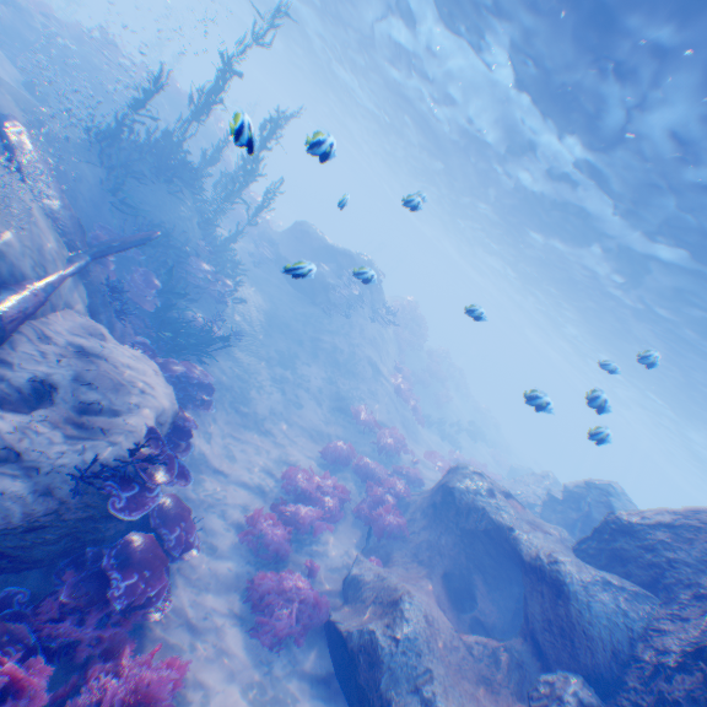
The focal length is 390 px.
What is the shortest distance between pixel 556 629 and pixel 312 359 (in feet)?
43.6

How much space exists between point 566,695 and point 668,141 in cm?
1274

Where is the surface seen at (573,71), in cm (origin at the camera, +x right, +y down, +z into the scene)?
(627, -800, 1083)

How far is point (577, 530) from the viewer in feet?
42.3

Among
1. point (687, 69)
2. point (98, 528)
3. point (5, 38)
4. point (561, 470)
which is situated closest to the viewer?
point (98, 528)

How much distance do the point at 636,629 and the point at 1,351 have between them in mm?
10826

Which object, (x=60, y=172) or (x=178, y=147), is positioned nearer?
(x=60, y=172)

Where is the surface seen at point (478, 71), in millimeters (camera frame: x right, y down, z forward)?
(4734, -10672, 14540)

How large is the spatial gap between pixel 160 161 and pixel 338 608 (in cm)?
1414

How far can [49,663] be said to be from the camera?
16.3 ft

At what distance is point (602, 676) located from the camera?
6.26 meters

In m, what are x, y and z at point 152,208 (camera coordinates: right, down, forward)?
(-6.51, -4.75, 12.88)

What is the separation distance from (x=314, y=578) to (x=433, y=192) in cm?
3370

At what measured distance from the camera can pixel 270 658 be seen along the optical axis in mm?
7297

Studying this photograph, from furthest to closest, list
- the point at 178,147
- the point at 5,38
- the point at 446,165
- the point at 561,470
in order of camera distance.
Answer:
the point at 561,470 → the point at 446,165 → the point at 5,38 → the point at 178,147

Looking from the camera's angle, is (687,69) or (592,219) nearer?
(687,69)

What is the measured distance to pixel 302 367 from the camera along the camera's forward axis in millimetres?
17456

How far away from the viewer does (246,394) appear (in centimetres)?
1398

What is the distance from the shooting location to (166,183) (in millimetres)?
12966

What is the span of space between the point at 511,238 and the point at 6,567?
30035 mm

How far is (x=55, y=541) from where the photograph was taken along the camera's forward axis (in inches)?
219

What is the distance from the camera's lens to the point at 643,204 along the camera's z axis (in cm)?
1311

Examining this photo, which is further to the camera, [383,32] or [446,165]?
[446,165]
